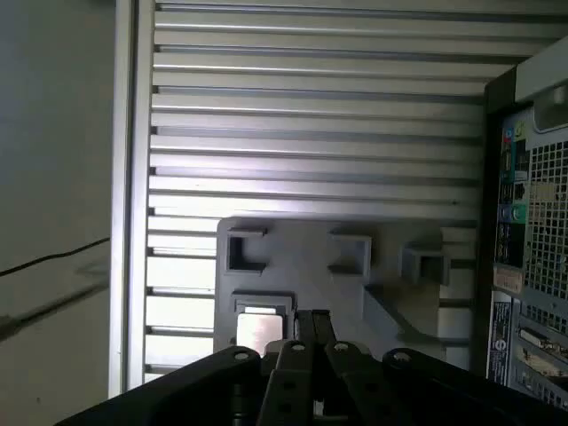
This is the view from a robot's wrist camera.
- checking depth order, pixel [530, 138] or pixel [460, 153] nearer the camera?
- pixel [530, 138]
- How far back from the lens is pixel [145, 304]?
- 35.2 cm
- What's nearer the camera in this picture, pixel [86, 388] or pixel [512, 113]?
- pixel [512, 113]
